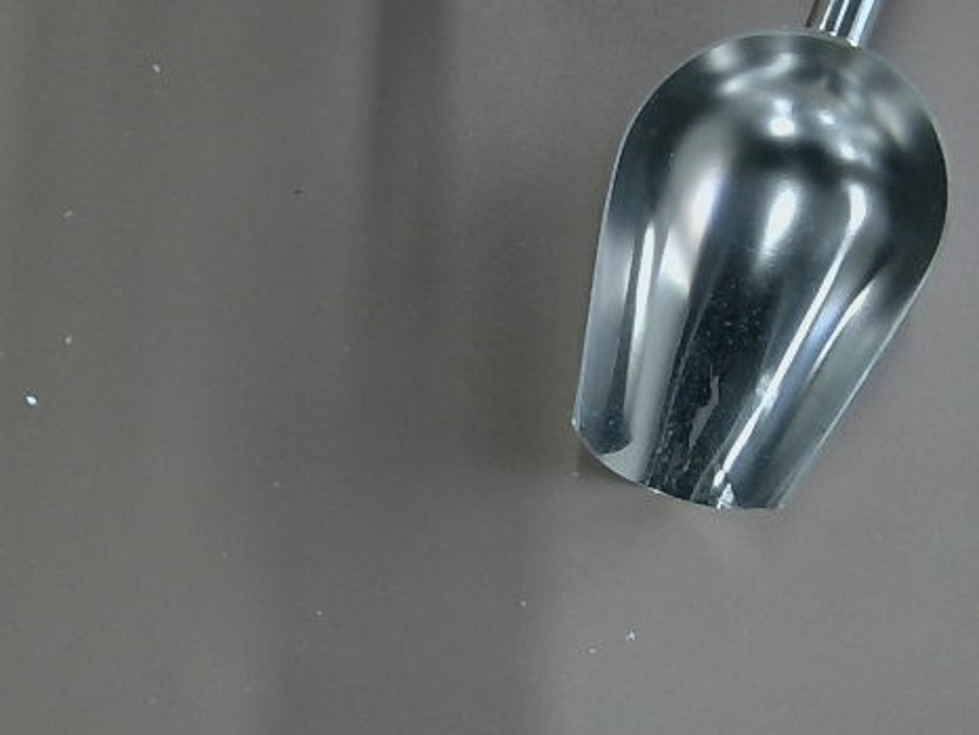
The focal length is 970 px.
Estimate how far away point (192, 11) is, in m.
0.331
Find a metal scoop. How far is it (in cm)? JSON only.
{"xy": [772, 295], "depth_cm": 29.8}
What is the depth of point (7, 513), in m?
0.322
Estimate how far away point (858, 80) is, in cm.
28.0
